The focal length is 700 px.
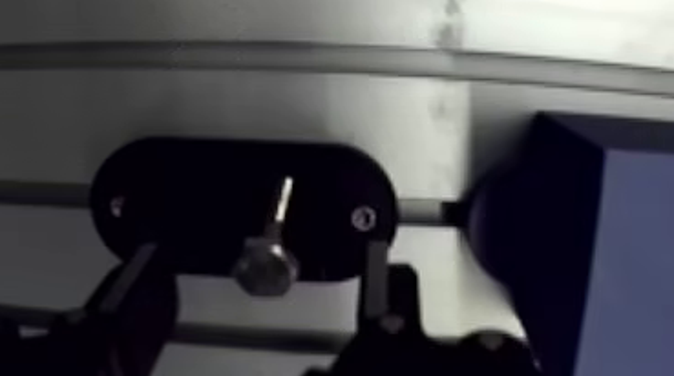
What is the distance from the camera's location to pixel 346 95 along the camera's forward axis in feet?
0.742

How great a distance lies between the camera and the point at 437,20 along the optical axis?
0.716ft

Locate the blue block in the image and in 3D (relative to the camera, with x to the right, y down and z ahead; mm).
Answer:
[645,230], at (75, 10, 160)

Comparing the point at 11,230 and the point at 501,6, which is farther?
the point at 11,230

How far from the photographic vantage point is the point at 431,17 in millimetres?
218

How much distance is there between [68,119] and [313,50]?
89mm

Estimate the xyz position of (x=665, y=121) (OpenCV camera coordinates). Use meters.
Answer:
(0.109, -0.023, 0.213)

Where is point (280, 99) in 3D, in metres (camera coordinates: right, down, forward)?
(-0.019, -0.029, 0.228)

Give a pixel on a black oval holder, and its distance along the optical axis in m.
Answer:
(179,196), 0.227 m

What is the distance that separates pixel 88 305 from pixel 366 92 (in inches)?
4.49

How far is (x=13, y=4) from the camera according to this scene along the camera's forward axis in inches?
8.83

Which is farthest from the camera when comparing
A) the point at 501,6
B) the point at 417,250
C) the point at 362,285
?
the point at 417,250

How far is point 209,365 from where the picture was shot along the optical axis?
253mm

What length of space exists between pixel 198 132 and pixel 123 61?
0.038m

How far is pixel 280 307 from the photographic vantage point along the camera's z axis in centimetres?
24.5

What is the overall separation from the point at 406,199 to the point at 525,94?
0.054 m

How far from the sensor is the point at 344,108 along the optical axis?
0.746 ft

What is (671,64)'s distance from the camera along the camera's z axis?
21.6cm

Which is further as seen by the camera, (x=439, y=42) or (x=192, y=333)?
(x=192, y=333)
